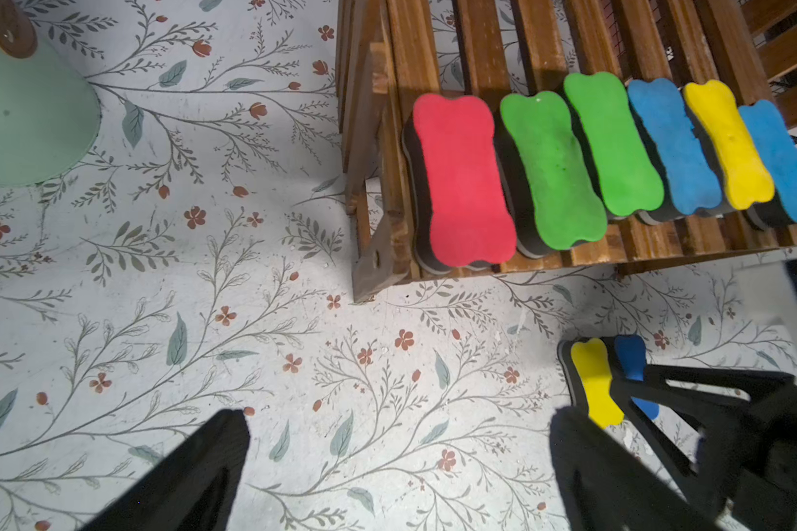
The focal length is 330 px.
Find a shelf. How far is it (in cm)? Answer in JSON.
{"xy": [482, 22], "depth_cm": 18.2}
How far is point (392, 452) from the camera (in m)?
0.26
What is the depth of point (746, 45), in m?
0.23
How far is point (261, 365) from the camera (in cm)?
25.3
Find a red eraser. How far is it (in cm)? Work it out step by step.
Position in the image: (463, 179)
Edge pixels: (452, 99), (476, 261)
Apparent span = sqrt((476 - 452)^2 + (261 - 99)^2) = 164 px
Real span: about 6.5 cm
Distance from the camera = focal length * real span / apparent span = 330 * 6.5 / 164 = 13.1 cm
